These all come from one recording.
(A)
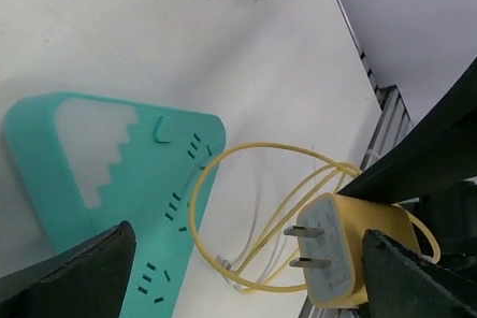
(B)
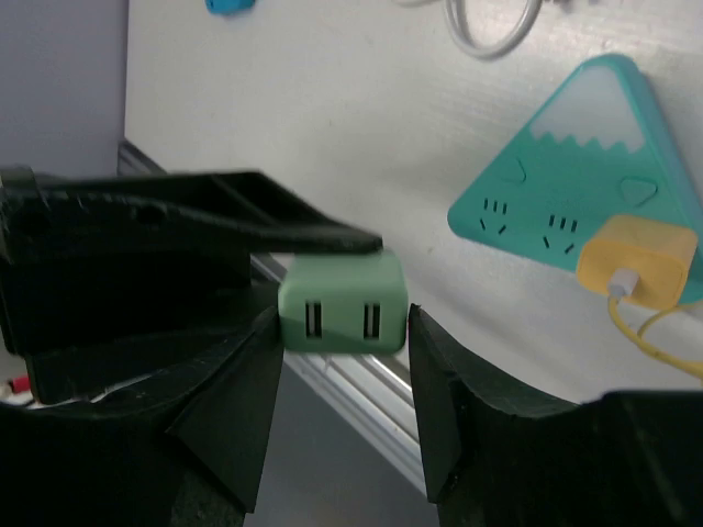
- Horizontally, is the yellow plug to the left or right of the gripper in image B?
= right
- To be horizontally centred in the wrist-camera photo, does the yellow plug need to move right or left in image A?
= left
